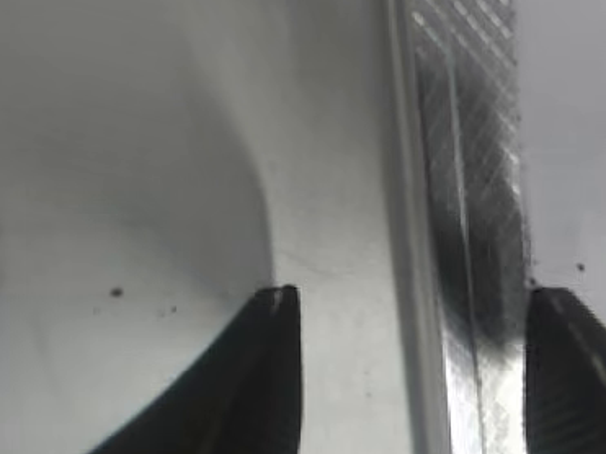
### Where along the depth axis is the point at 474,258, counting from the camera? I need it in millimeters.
125 mm

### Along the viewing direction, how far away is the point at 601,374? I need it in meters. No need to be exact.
0.09 m

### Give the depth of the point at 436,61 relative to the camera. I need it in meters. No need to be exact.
0.11 m

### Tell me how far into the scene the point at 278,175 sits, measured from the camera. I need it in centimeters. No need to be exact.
12 cm

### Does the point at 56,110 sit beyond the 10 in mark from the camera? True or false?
false

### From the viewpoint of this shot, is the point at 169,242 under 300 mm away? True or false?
true

